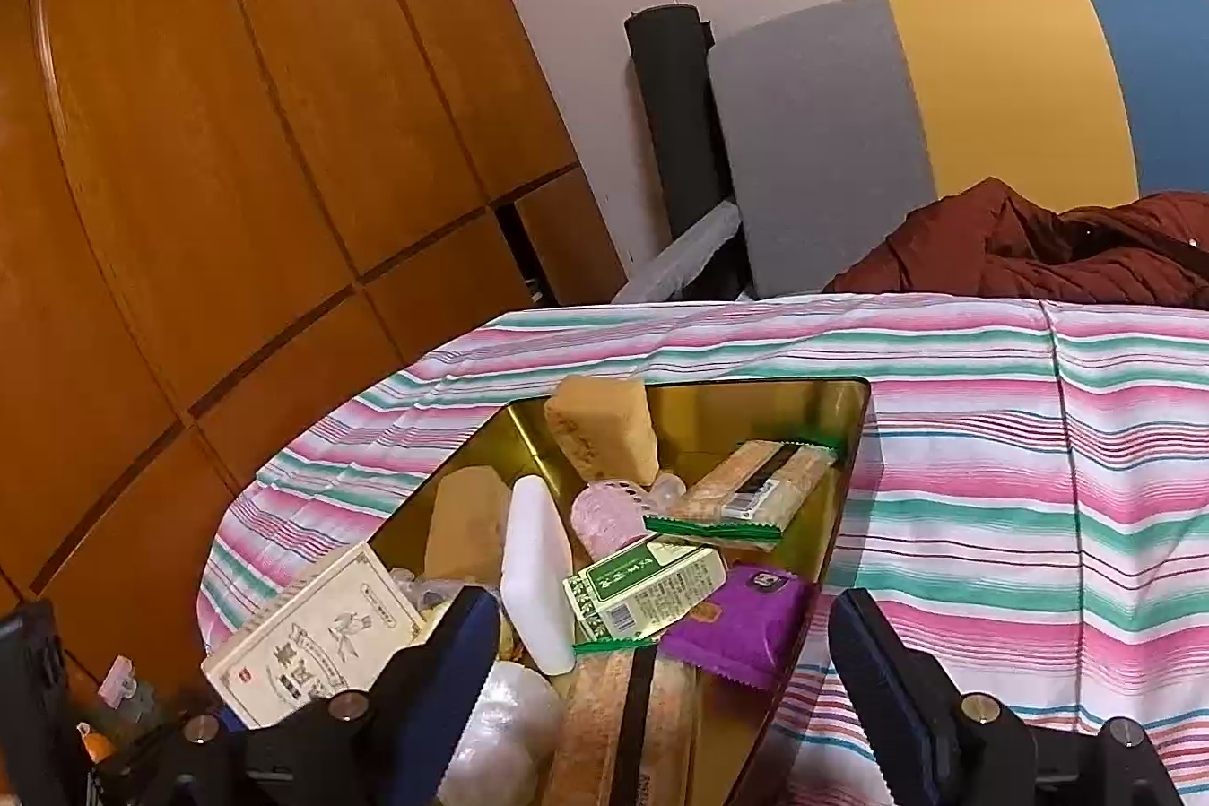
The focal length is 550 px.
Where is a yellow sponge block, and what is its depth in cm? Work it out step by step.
Pixel: (598, 420)
Endpoints: (549, 427), (653, 433)
Span in pixels = √((653 - 549)² + (433 - 427)²) = 104 px
Physical span ≈ 6.5 cm
Depth = focal length · physical span / span in pixels = 550 · 6.5 / 104 = 34.4 cm
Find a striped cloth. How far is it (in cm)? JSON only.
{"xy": [1111, 513], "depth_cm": 20.1}
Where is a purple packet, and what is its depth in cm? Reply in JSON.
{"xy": [737, 634], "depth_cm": 19.5}
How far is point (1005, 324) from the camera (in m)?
0.346
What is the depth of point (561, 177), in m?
1.289
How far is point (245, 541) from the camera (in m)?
0.533
